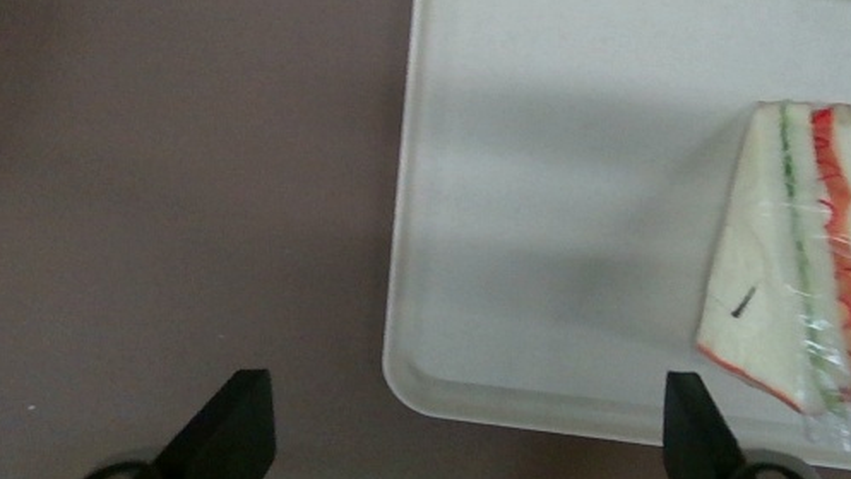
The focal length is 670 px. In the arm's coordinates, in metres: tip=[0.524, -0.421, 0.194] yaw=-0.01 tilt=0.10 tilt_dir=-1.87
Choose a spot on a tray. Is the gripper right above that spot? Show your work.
Tray: pixel (553, 177)
Where the gripper would land: (508, 170)
Error right in the image ≈ 0.024 m
Error up in the image ≈ -0.004 m
Image right, in the arm's axes = (cos(yaw), sin(yaw)) = (cos(-0.01), sin(-0.01)) = (1.000, -0.010)
Image up, in the arm's axes = (-sin(yaw), cos(yaw)) = (0.010, 1.000)
Move = error right * image right + error up * image up = 0.024 * (1.000, -0.010) + (-0.004) * (0.010, 1.000) = (0.024, -0.004) m
Target = tip + move = (0.524, -0.421) + (0.024, -0.004) = (0.548, -0.425) m
Distance to move = sqrt(0.024^2 + (-0.004)^2) = 0.024 m
Lined up (within 0.02 m)? 0.024 >= 0.02, so no
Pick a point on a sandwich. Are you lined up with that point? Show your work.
Sandwich: pixel (802, 262)
Where the gripper would land: (508, 170)
Error right in the image ≈ 0.130 m
Error up in the image ≈ -0.025 m
Image right, in the arm's axes = (cos(yaw), sin(yaw)) = (cos(-0.01), sin(-0.01)) = (1.000, -0.010)
Image up, in the arm's axes = (-sin(yaw), cos(yaw)) = (0.010, 1.000)
Move = error right * image right + error up * image up = 0.130 * (1.000, -0.010) + (-0.025) * (0.010, 1.000) = (0.130, -0.026) m
Target = tip + move = (0.524, -0.421) + (0.130, -0.026) = (0.654, -0.447) m
Distance to move = sqrt(0.130^2 + (-0.026)^2) = 0.133 m
Lined up (within 0.02 m)? 0.133 >= 0.02, so no
